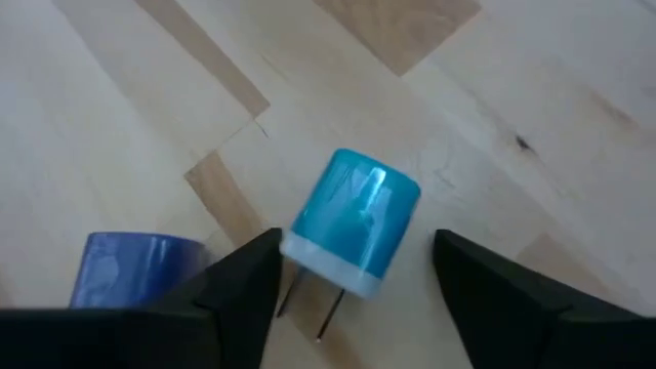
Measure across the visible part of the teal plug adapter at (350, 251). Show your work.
True size ≈ 2.5 cm
Opposite edges: (295, 219), (385, 272)
Size in the image = √((385 − 295)² + (272 − 219)²) = 104 px
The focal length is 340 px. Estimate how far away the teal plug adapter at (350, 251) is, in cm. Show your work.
Distance = focal length × true size ÷ size in the image = 340 × 2.5 ÷ 104 = 8.2 cm
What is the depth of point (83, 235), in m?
0.114
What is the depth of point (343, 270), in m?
0.075
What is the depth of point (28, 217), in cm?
11.8
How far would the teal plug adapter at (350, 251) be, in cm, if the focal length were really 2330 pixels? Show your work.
Distance = focal length × true size ÷ size in the image = 2330 × 2.5 ÷ 104 = 56.0 cm
